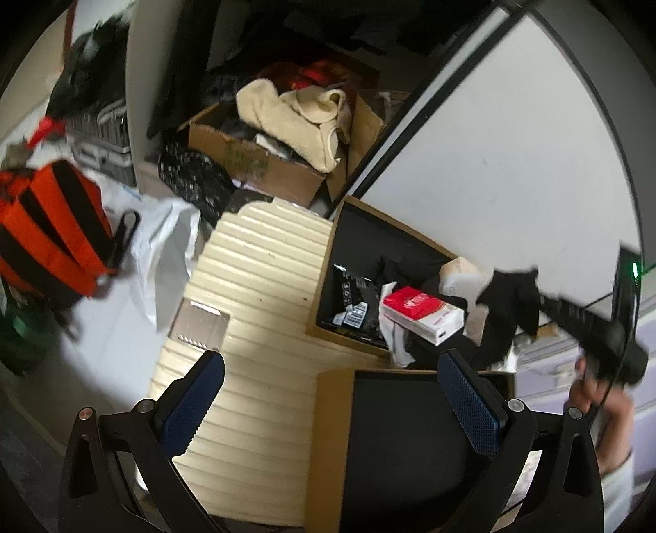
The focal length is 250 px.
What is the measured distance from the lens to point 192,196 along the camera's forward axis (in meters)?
0.461

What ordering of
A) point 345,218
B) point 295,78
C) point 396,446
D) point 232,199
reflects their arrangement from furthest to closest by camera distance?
point 295,78 > point 345,218 > point 232,199 > point 396,446

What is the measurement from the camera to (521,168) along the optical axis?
10.25 inches

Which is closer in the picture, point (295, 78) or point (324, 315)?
point (324, 315)

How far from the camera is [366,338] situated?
26.4 cm

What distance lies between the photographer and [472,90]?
0.204 metres

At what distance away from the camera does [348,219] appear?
382 millimetres

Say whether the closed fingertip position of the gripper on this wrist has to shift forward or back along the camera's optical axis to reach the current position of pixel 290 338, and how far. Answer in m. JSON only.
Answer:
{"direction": "forward", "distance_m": 0.140}

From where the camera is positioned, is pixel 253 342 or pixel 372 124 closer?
pixel 253 342

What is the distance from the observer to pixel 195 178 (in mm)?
463

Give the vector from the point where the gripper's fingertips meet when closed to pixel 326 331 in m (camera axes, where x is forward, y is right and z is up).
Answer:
(0.129, -0.004, -0.023)

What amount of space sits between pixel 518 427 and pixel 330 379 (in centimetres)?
19.5

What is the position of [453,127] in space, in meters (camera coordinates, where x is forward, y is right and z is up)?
(0.255, 0.159, 0.192)

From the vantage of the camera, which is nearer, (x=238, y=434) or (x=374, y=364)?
(x=238, y=434)

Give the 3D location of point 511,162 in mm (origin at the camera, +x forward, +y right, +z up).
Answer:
(260, 256, 160)

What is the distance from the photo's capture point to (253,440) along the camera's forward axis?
20.7cm

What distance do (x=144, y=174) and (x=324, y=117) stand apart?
43.4cm

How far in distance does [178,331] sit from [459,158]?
1.343ft

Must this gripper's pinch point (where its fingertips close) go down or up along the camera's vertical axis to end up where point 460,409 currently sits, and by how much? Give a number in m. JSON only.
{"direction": "down", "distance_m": 0.018}

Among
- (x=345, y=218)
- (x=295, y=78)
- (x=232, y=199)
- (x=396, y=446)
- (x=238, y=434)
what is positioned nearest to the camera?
(x=238, y=434)

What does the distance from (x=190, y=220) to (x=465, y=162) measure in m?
0.385

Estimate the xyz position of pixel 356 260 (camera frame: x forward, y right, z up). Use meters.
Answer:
(0.354, 0.037, 0.022)

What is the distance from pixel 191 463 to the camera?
17.0 cm

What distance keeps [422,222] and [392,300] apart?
187 mm

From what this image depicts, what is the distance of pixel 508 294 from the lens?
19.9 cm

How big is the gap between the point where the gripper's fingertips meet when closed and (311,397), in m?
0.156

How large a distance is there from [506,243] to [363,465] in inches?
16.94
